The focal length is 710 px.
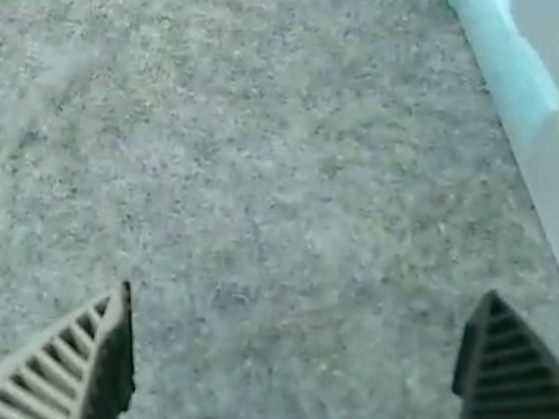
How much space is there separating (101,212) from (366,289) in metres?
0.071

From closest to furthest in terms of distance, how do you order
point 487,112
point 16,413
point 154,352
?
point 16,413, point 154,352, point 487,112

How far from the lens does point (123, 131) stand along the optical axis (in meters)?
0.188

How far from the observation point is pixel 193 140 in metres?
0.190

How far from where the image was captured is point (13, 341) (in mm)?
167

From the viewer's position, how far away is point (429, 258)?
0.611 feet

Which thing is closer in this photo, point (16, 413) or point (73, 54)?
point (16, 413)

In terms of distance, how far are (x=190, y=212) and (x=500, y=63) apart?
0.312ft

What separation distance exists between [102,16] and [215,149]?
52 millimetres

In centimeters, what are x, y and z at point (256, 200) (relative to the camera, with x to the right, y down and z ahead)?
(-0.6, -0.2, 18.6)

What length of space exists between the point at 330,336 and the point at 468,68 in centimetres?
8.7

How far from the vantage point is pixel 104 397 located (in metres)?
0.105

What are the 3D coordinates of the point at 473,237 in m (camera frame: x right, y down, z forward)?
(0.050, 0.007, 0.189)

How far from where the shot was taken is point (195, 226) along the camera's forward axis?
0.182 meters

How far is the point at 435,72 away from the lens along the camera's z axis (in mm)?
205

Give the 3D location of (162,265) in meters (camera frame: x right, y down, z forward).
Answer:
(-0.030, 0.014, 0.177)

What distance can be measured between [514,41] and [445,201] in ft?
0.158

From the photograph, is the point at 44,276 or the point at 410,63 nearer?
the point at 44,276

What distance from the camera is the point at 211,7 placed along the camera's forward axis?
205 mm

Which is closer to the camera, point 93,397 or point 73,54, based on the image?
point 93,397

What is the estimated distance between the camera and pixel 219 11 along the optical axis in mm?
205

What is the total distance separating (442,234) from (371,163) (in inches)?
1.03

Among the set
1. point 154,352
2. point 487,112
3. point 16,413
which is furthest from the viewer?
point 487,112
